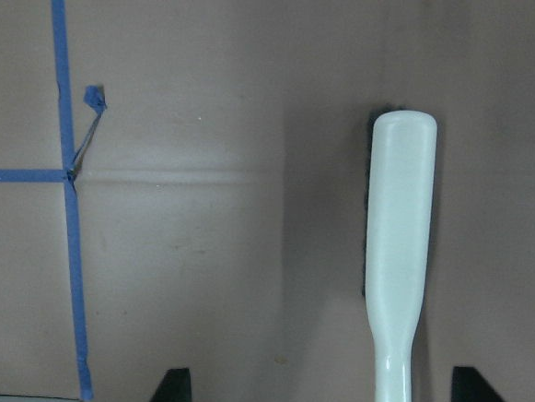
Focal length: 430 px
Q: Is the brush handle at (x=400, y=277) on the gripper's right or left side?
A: right
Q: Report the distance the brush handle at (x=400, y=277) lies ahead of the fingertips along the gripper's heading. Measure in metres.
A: 0.119 metres
